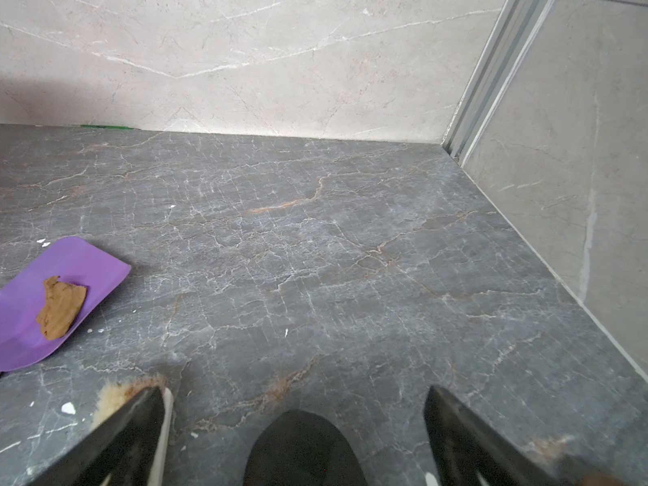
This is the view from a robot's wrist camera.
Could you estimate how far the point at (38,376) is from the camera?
I'd estimate 15.1 centimetres.
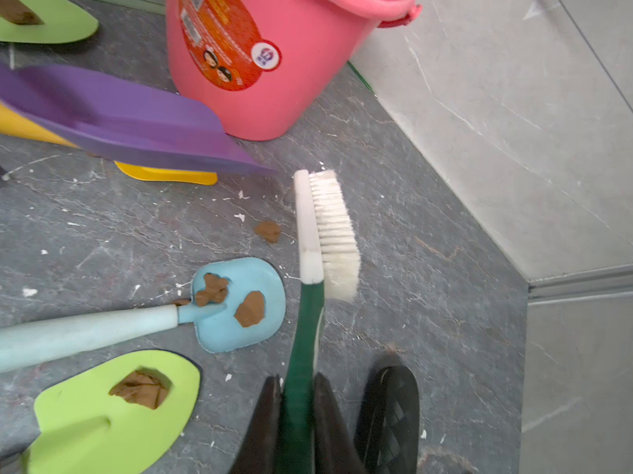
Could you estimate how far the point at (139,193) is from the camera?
I'd estimate 22.9 centimetres.
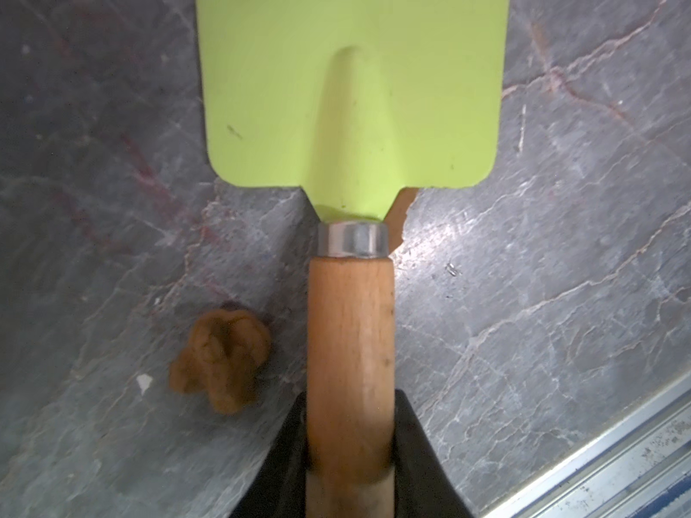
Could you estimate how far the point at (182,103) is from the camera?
I'd estimate 7.1 centimetres.
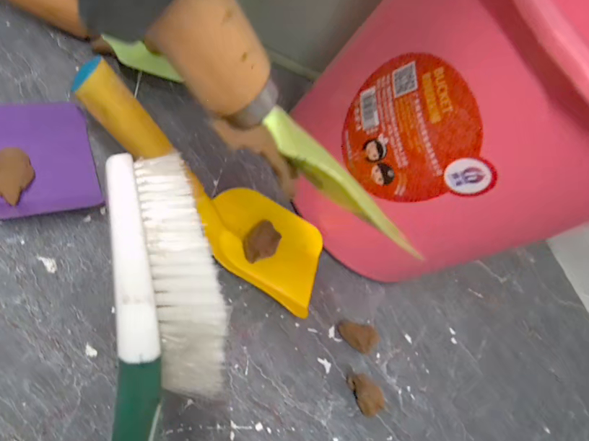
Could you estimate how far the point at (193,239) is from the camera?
I'd estimate 13.1 centimetres.
